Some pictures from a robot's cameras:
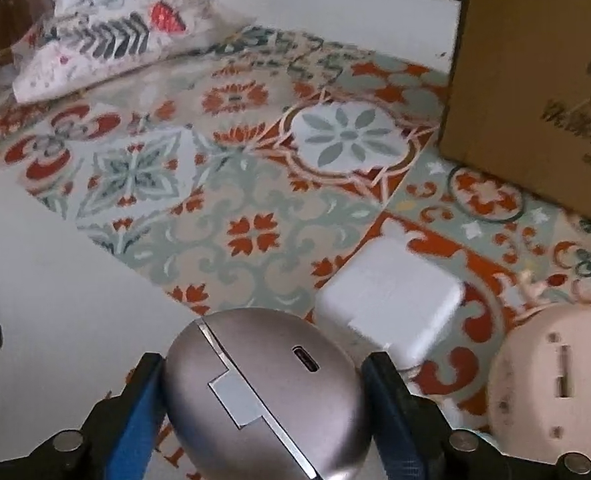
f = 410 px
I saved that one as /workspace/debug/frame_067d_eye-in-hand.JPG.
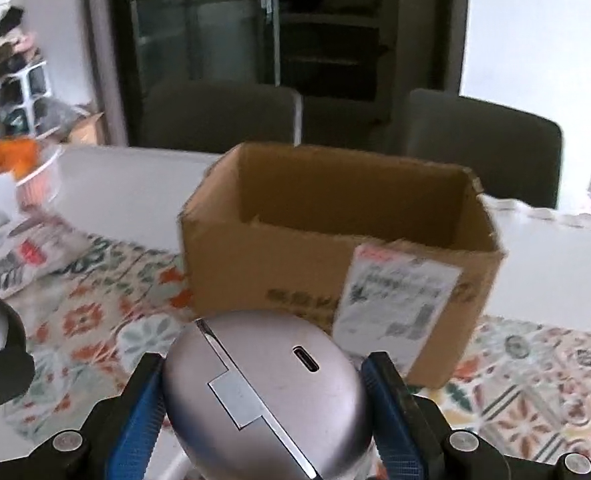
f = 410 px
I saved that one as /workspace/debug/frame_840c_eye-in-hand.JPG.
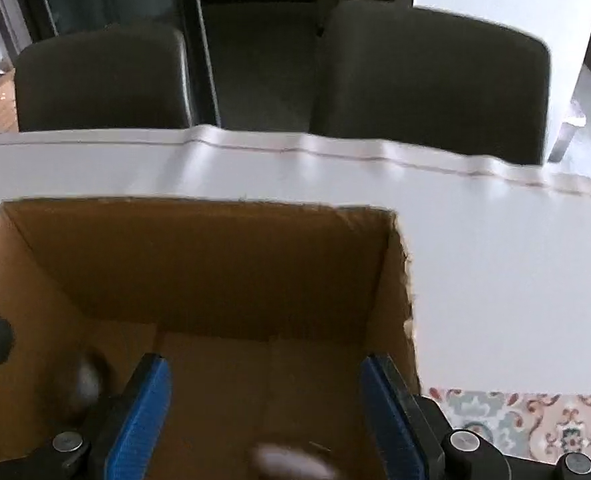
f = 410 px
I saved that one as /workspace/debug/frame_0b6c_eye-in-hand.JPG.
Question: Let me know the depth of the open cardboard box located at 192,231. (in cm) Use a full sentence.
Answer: The open cardboard box located at 192,231 lies at roughly 21.3 centimeters from the camera.

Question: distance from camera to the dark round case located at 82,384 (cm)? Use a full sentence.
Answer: By my estimate, the dark round case located at 82,384 is 23.1 centimeters from the camera.

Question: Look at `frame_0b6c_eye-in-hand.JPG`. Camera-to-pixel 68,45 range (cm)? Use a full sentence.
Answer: The distance between the lens and pixel 68,45 is 53.2 centimeters.

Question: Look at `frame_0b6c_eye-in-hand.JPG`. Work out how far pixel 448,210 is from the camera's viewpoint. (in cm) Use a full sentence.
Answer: The photo places pixel 448,210 at a depth of 41.2 centimeters.

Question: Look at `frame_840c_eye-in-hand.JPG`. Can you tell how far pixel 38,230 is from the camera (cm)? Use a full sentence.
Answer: Pixel 38,230 appears at a camera distance of 44.8 centimeters.

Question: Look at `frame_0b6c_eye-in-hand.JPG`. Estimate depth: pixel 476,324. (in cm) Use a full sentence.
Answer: The estimated depth of pixel 476,324 from the camera is 32.3 centimeters.

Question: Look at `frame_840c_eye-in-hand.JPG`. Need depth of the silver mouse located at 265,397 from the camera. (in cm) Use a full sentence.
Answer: The estimated depth of the silver mouse located at 265,397 from the camera is 9.3 centimeters.

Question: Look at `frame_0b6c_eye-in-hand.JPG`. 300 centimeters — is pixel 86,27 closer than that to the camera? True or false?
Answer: True

